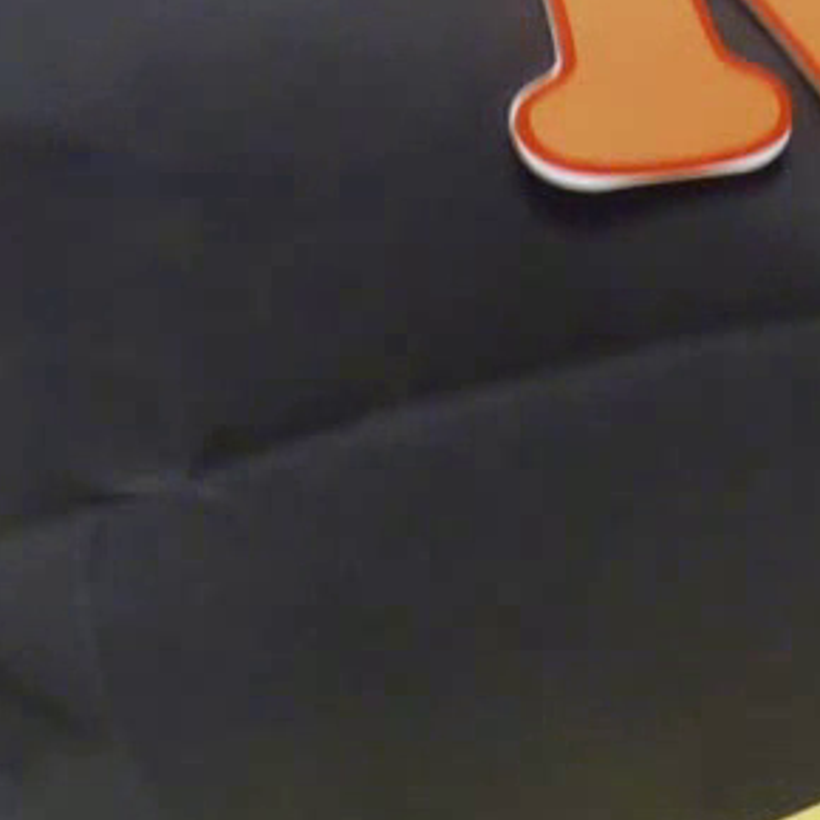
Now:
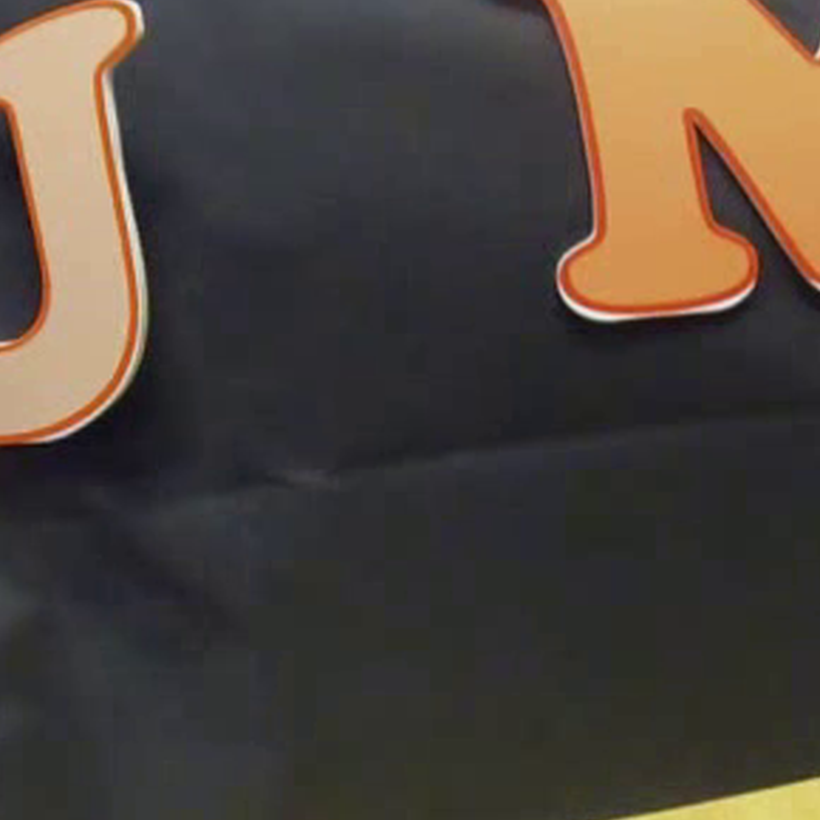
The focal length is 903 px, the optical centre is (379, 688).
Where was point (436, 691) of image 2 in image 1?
[390, 761]
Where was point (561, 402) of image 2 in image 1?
[525, 323]
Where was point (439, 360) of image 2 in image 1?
[328, 279]
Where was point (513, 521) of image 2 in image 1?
[469, 510]
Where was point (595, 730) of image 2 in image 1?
[609, 777]
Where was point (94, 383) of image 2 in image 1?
out of view
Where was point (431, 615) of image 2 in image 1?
[367, 659]
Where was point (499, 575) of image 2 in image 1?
[458, 590]
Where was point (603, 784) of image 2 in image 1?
out of view
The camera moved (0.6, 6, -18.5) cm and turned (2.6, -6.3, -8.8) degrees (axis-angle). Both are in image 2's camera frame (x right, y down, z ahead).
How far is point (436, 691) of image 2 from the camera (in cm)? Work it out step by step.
Same point in image 1: (390, 761)
Lens distortion: too large to triangulate
Depth by eye ≈ 61.0 cm
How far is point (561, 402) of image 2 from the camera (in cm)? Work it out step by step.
Same point in image 1: (525, 323)
Lens distortion: too large to triangulate
Depth by eye ≈ 51.1 cm
